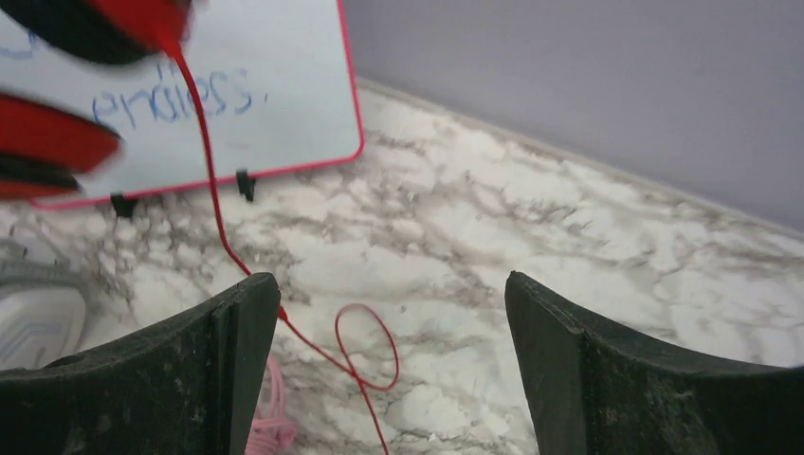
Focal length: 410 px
Operator: To centre the whiteboard at 266,47 in a zoomed-in view, which direction should the image itself be dragged, right or left?
Robot: right
Operator: A puck slides from the red-and-black headphones at 110,32 horizontally toward the right border of the image. Will it go over the image's central vertical line?
Robot: yes
